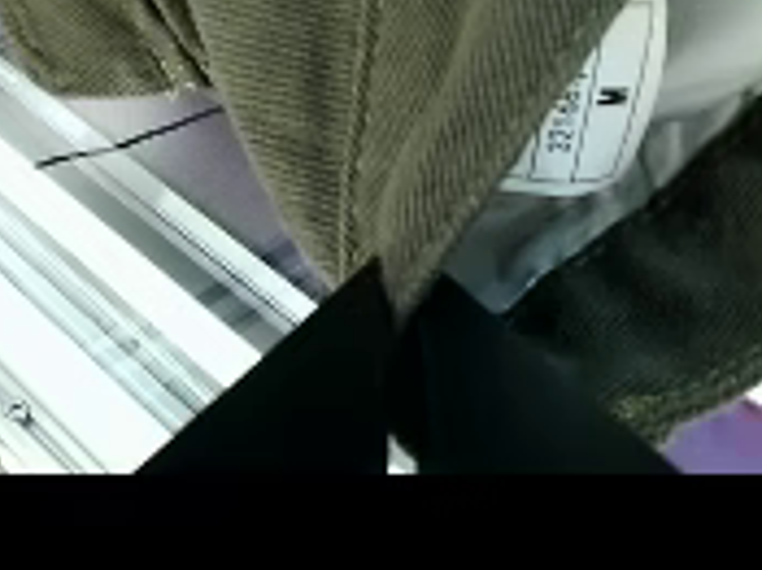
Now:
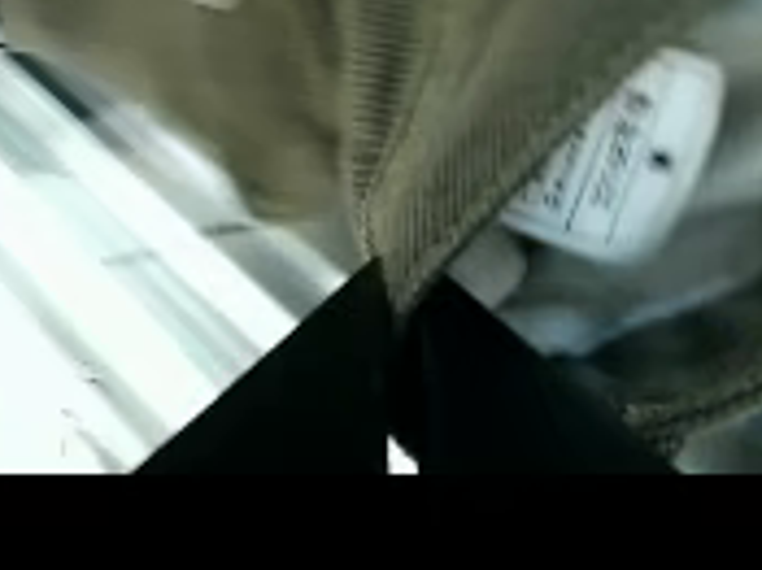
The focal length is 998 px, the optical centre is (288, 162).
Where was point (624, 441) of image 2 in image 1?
on the gripper
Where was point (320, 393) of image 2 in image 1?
on the gripper
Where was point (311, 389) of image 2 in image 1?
on the gripper
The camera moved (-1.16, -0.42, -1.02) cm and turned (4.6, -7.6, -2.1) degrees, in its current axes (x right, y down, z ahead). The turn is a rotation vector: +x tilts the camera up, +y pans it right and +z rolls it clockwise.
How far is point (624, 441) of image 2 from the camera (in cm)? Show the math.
Match in image 1: it moves with the camera, so can't triangulate
Depth by eye: about 10.5 cm
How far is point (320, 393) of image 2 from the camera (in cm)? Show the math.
Match in image 1: it moves with the camera, so can't triangulate
Depth by eye: about 11.4 cm
